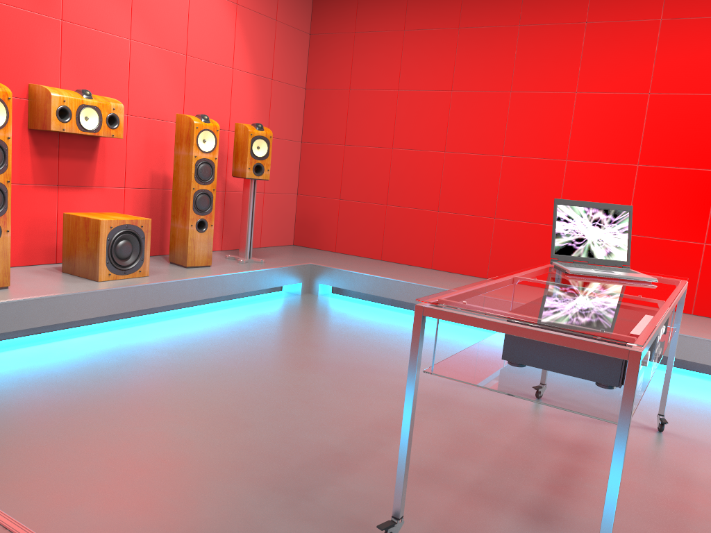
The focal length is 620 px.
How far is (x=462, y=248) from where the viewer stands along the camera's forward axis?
5147 mm

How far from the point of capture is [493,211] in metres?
4.99

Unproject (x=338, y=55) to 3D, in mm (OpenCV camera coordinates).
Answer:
(-156, -1934, 5632)

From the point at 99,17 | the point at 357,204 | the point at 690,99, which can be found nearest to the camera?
the point at 99,17

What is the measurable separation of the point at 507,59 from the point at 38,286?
3705mm

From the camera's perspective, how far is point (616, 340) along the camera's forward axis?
1.36m

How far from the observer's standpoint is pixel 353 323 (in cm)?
418

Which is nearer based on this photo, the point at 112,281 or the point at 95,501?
the point at 95,501

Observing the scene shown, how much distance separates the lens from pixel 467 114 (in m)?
5.03

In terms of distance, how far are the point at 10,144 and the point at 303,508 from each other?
2389mm

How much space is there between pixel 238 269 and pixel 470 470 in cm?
262

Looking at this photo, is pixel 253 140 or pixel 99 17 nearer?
pixel 99 17

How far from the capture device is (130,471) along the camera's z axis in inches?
77.0

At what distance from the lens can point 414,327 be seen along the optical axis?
1.62 m

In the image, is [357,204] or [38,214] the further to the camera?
[357,204]

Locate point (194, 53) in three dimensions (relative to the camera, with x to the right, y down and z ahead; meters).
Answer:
(-1.22, -1.61, 4.64)

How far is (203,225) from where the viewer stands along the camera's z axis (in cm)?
430

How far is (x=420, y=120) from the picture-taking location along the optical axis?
526 cm

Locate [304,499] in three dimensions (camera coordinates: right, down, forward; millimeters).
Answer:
(-157, 714, 1888)

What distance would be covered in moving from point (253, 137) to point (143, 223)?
47.7 inches

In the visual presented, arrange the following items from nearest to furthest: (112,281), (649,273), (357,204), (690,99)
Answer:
(649,273), (112,281), (690,99), (357,204)

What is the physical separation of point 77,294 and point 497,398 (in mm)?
2210

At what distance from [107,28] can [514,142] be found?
120 inches
